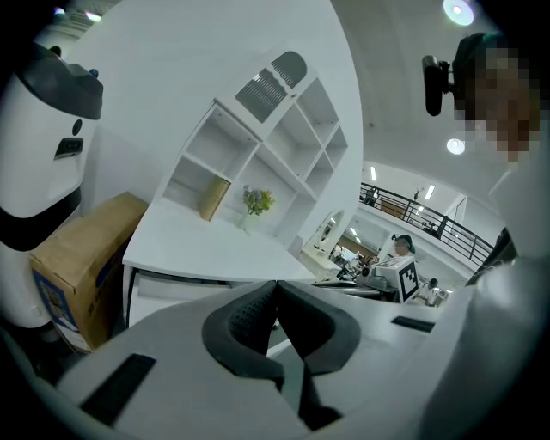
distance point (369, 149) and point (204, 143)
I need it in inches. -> 224.9in.
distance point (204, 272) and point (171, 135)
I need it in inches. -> 22.1in.
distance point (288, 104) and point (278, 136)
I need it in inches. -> 12.8in.
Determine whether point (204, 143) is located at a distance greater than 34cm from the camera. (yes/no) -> Yes.
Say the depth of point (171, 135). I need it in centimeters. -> 39.9cm.
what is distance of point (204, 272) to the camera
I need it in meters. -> 0.324m.
